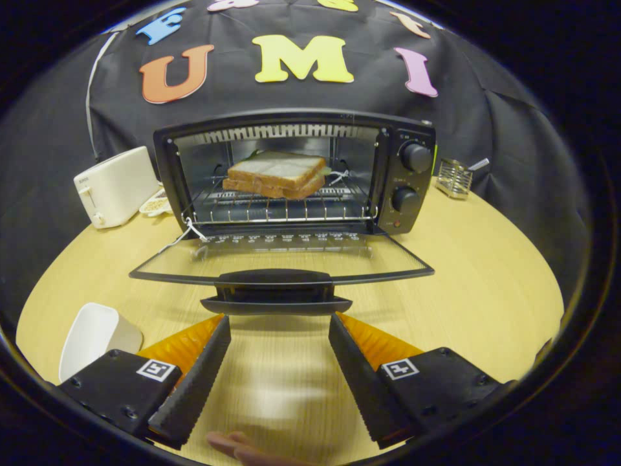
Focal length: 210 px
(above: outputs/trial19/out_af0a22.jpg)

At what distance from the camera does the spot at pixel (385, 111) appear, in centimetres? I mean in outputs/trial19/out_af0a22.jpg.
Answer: 59.9
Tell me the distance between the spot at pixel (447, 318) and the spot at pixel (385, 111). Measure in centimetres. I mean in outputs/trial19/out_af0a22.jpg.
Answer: 73.5
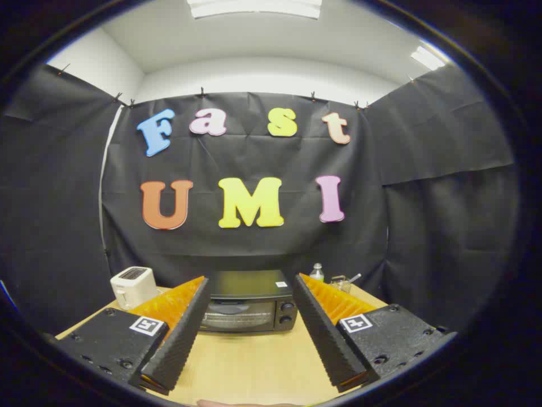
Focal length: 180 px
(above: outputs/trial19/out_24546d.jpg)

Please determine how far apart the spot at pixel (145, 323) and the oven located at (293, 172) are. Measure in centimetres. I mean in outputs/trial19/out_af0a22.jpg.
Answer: 25.7
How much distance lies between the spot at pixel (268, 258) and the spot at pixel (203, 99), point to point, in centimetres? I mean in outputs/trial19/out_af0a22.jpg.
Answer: 67.7
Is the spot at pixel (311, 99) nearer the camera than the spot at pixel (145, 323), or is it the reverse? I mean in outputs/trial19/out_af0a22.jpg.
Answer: spot at pixel (145, 323)
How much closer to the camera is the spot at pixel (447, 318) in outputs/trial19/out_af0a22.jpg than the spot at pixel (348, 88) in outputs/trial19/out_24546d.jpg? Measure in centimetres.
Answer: 117.6
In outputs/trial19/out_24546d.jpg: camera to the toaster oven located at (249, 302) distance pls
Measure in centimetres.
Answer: 40.8
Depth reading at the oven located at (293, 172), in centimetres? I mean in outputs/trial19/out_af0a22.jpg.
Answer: 22.9
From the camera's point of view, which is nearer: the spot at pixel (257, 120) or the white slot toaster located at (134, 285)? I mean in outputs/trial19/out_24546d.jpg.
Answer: white slot toaster located at (134, 285)
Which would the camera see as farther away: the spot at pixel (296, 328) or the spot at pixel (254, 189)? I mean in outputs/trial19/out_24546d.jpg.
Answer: spot at pixel (254, 189)
